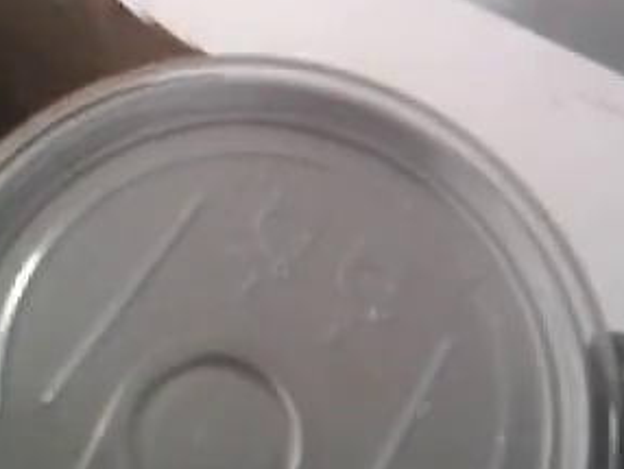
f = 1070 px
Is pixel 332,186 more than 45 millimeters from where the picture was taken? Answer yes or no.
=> Yes
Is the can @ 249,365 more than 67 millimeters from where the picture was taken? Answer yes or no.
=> Yes
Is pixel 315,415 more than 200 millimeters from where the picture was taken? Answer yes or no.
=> No
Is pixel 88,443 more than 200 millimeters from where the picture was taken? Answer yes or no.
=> No
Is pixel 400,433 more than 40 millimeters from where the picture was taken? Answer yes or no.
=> Yes
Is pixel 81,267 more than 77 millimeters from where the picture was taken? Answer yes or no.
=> Yes
